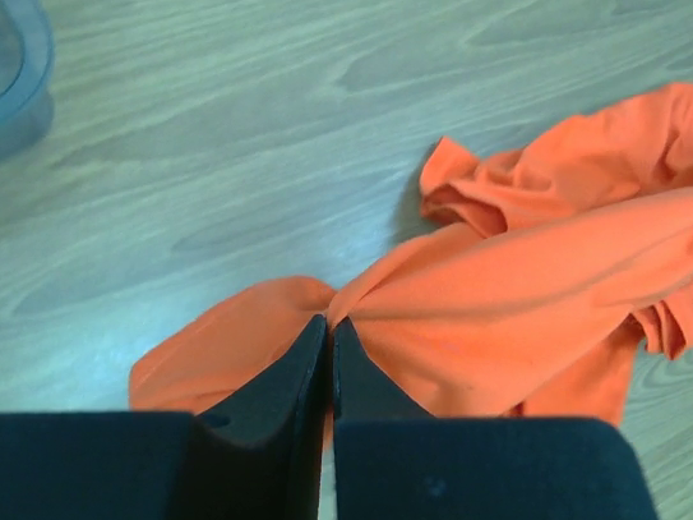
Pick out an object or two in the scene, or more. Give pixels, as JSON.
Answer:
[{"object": "orange t-shirt", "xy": [551, 289]}]

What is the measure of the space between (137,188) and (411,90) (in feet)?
0.65

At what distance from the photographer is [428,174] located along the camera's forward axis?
34.0 centimetres

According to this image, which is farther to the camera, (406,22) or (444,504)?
(406,22)

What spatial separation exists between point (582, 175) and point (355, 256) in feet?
0.59

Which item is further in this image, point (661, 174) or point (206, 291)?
point (661, 174)

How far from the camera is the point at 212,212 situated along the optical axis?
12.52 inches

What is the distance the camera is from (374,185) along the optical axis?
1.119ft

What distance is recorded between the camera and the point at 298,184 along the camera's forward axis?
0.33 metres

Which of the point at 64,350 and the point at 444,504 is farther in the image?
the point at 64,350

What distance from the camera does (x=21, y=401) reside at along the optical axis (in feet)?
0.93

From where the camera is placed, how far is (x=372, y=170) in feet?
1.12

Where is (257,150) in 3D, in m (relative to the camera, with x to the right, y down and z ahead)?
(-0.059, -0.072, 0.330)

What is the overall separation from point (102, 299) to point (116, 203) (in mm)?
59

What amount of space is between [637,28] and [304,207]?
316 millimetres

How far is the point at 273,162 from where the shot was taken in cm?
33.0

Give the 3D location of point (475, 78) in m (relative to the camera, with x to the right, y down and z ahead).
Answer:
(0.095, -0.134, 0.368)

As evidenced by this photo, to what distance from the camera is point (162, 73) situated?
0.33 meters
